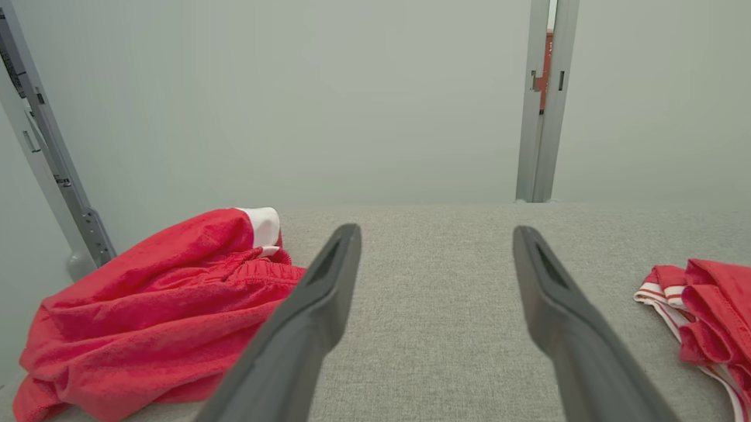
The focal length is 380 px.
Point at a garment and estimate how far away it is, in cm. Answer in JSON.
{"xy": [140, 335], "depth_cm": 22.1}
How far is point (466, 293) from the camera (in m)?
0.32
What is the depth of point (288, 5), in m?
0.65
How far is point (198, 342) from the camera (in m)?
0.23
